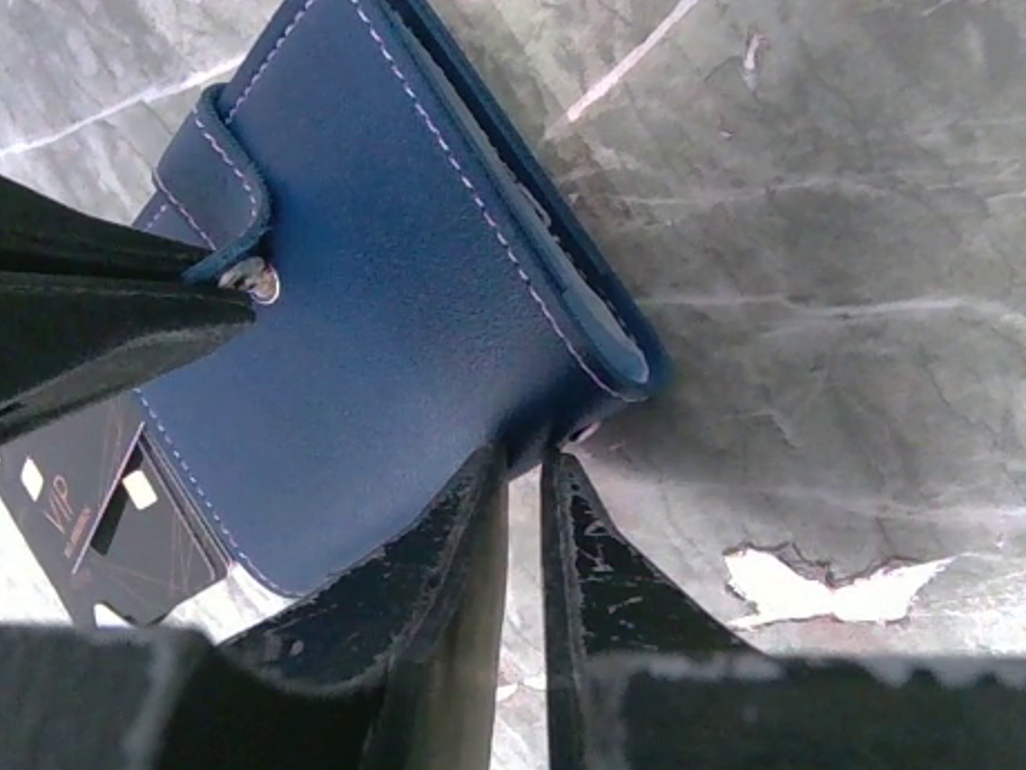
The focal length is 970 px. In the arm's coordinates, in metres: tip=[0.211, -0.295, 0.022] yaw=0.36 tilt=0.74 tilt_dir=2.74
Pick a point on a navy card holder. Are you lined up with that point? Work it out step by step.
Navy card holder: pixel (447, 340)
Going straight down, the gripper lands at: (568, 442)
Gap right in the picture ≈ -0.014 m
Gap up in the picture ≈ 0.020 m
Picture right, in the arm's axes = (cos(yaw), sin(yaw)) = (cos(0.36), sin(0.36)) = (0.936, 0.352)
Picture up, in the arm's axes = (-sin(yaw), cos(yaw)) = (-0.352, 0.936)
Move = gap right * picture right + gap up * picture up = -0.014 * (0.936, 0.352) + 0.020 * (-0.352, 0.936) = (-0.020, 0.014) m
Goal = tip + move = (0.211, -0.295) + (-0.020, 0.014) = (0.191, -0.281) m
Distance to move = sqrt((-0.020)^2 + 0.014^2) = 0.024 m
Lined up (within 0.02 m)? 0.024 >= 0.02, so no
